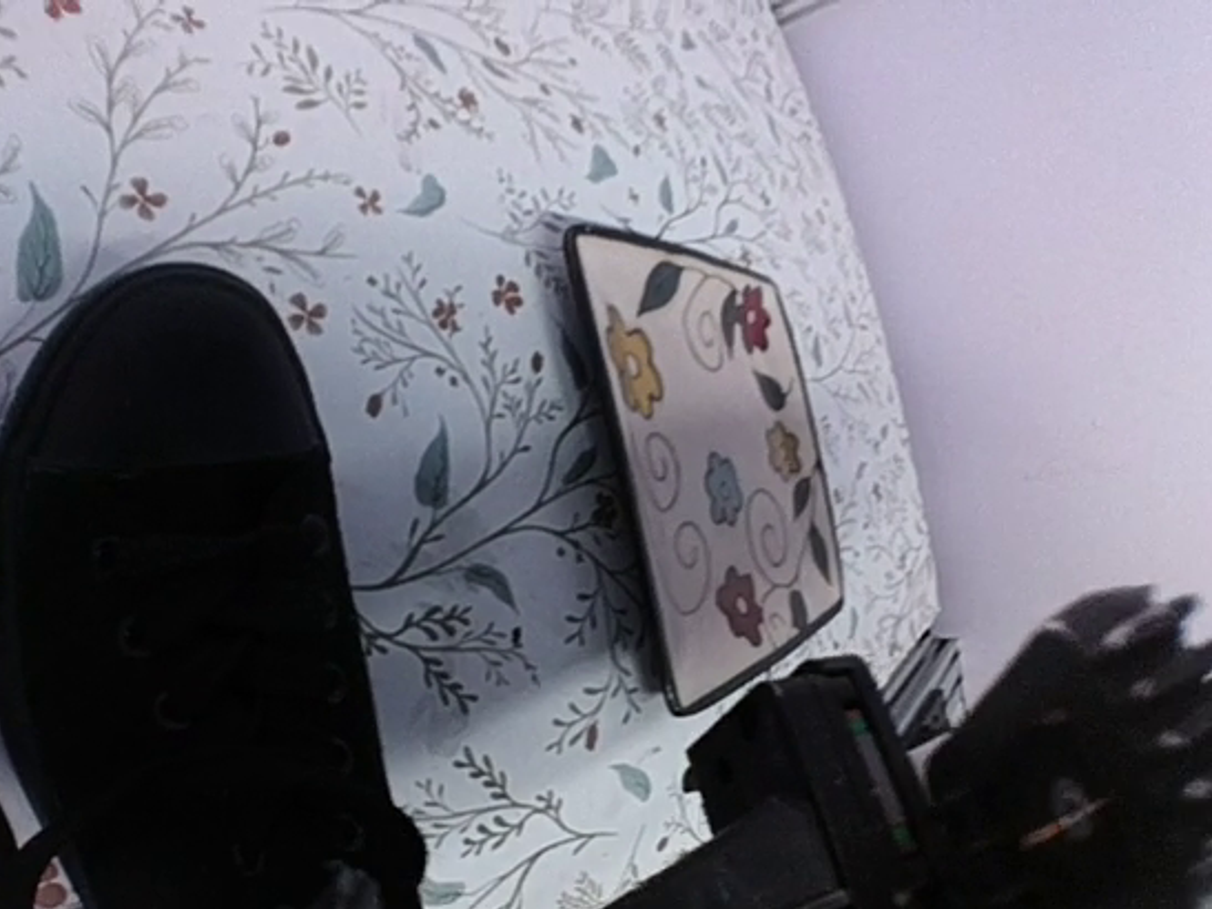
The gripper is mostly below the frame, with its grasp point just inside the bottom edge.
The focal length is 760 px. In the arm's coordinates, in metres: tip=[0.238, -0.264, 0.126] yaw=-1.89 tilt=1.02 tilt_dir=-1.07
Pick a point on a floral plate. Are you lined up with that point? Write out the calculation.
Floral plate: pixel (705, 386)
Spot straight below the gripper: (298, 835)
Error right in the image: about 0.235 m
Error up in the image: about 0.178 m
Image right, in the arm's axes = (cos(yaw), sin(yaw)) = (cos(-1.89), sin(-1.89)) = (-0.314, -0.949)
Image up, in the arm's axes = (-sin(yaw), cos(yaw)) = (0.949, -0.314)
Move = error right * image right + error up * image up = 0.235 * (-0.314, -0.949) + 0.178 * (0.949, -0.314) = (0.095, -0.279) m
Target = tip + move = (0.238, -0.264) + (0.095, -0.279) = (0.333, -0.543) m
Length of the move = sqrt(0.095^2 + (-0.279)^2) = 0.295 m
Lined up (within 0.02 m)? 0.295 >= 0.02, so no
